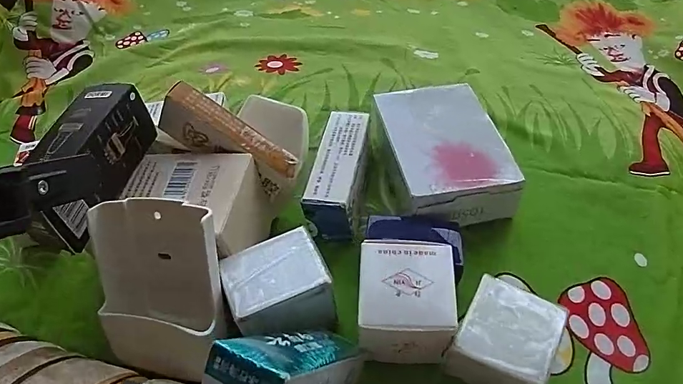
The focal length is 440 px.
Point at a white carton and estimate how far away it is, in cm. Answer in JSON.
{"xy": [407, 287], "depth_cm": 18.0}
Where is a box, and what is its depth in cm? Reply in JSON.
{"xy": [455, 168], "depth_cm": 22.3}
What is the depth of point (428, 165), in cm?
22.4
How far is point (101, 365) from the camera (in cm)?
18.3
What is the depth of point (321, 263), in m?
0.191
